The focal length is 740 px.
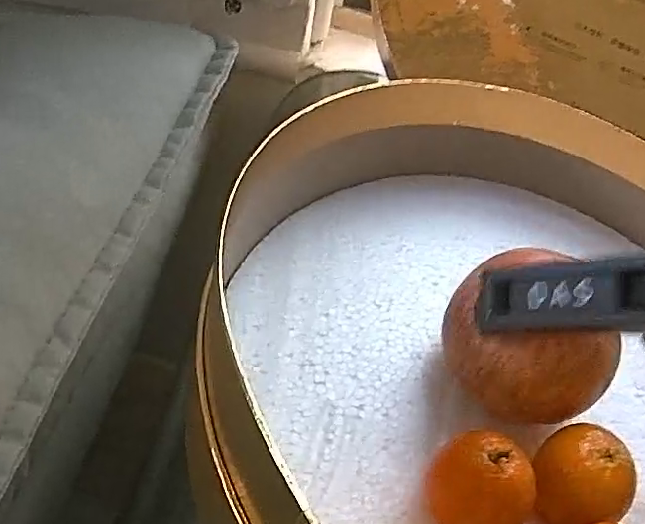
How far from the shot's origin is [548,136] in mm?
443

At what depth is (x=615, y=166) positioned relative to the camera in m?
0.443

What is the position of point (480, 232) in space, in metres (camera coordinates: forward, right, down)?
(0.430, 0.092, -0.019)

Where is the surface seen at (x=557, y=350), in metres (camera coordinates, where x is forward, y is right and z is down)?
(0.298, 0.099, 0.033)

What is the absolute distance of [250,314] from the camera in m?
0.344

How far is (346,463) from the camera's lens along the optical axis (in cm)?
29.8

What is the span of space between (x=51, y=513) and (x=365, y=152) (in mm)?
256

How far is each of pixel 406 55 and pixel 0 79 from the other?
0.848 feet

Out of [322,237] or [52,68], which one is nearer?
[322,237]

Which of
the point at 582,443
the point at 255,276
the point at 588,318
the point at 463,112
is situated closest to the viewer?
the point at 588,318

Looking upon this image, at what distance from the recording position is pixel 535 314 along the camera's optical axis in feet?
0.752

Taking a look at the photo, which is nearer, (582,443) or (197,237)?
(582,443)

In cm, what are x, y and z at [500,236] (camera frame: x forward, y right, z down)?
(43.2, 10.6, -1.8)

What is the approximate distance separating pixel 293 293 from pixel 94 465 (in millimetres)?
131

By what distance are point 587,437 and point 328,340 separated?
126mm

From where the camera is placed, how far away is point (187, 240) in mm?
457

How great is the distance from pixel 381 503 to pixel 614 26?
0.366 meters

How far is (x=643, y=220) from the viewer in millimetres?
451

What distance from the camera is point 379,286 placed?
377 millimetres

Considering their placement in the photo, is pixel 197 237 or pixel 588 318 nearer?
pixel 588 318

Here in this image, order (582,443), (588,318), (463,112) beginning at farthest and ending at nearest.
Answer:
(463,112), (582,443), (588,318)

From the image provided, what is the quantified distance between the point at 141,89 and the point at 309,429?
0.251 m

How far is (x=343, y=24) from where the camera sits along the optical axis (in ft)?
2.034
